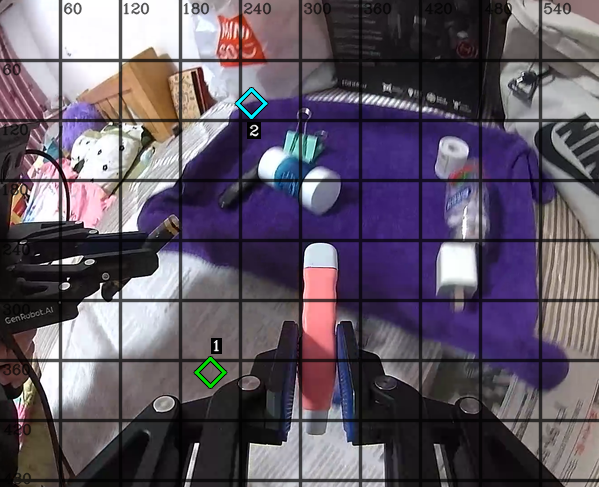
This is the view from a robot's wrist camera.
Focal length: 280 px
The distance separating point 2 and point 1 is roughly 0.320 m.
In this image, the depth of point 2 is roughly 0.335 m.
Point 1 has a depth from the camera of 0.187 m.
